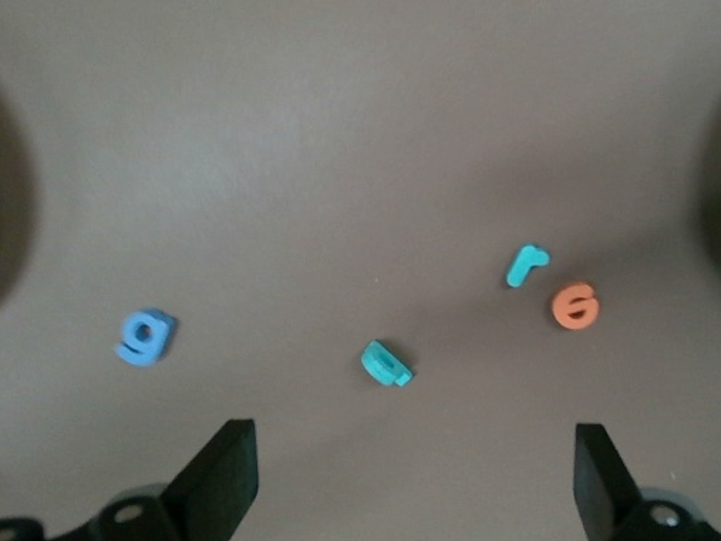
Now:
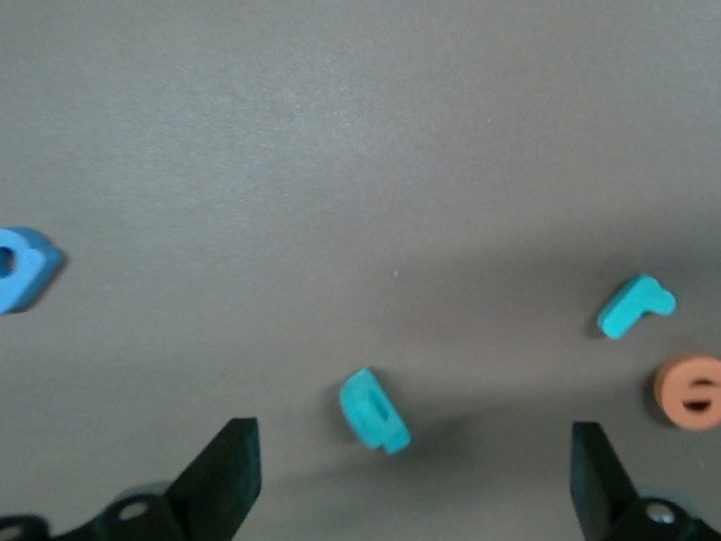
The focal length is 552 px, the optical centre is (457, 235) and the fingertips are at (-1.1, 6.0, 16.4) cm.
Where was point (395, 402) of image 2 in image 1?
[396, 355]
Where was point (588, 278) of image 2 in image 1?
[492, 253]
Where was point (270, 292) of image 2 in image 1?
[304, 310]
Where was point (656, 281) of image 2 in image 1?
[533, 246]
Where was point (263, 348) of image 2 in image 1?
[309, 344]
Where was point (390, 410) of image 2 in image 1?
[394, 361]
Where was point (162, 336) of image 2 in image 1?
[247, 352]
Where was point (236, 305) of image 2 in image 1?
[286, 323]
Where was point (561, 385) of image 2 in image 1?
[493, 320]
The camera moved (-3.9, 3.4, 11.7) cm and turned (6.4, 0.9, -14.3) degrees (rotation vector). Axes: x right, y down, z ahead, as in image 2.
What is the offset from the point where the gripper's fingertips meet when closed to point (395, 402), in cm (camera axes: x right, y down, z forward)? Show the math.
In image 1: (396, 355)
Lens distortion: small
With the camera's turn undone = (396, 355) rotated by (-6.4, -0.9, 14.3) degrees = (349, 400)
Parallax in x = 349 − 395 = -46 px
Pixels from centre = 349 − 457 = -108 px
Depth = (focal length × move right − pixels from centre × move ahead) ÷ parallax = (552 × (-3.9) − (-108) × 11.7) ÷ (-46) = (-2152.8 − (-1263.6)) ÷ (-46) = -889.2 ÷ (-46) = 19.3 cm
Right of the camera = (x − centre x) × depth ÷ focal length = (395 − 457) × 19.3 ÷ 552 = -2.2 cm
Down from the camera = (y − centre y) × depth ÷ focal length = (402 − 235) × 19.3 ÷ 552 = 5.8 cm
Offset = (right, down, depth) − fingertips = (-2.2, 5.8, 19.3) − (-1.1, 6.0, 16.4) = (-1.1, -0.2, 2.9) cm
Between the fingers? no
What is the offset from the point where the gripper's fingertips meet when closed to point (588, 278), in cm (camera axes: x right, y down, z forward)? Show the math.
In image 1: (492, 253)
Lens distortion: small
With the camera's turn undone = (492, 253) rotated by (-6.4, -0.9, 14.3) degrees = (470, 322)
Parallax in x = 470 − 588 = -118 px
Pixels from centre = 470 − 457 = 13 px
Depth = (focal length × move right − pixels from centre × move ahead) ÷ parallax = (552 × (-3.9) − 13 × 11.7) ÷ (-118) = (-2152.8 − 152.1) ÷ (-118) = -2304.9 ÷ (-118) = 19.5 cm
Right of the camera = (x − centre x) × depth ÷ focal length = (588 − 457) × 19.5 ÷ 552 = 4.6 cm
Down from the camera = (y − centre y) × depth ÷ focal length = (278 − 235) × 19.5 ÷ 552 = 1.5 cm
Offset = (right, down, depth) − fingertips = (4.6, 1.5, 19.5) − (-1.1, 6.0, 16.4) = (5.7, -4.5, 3.1) cm
Between the fingers? no
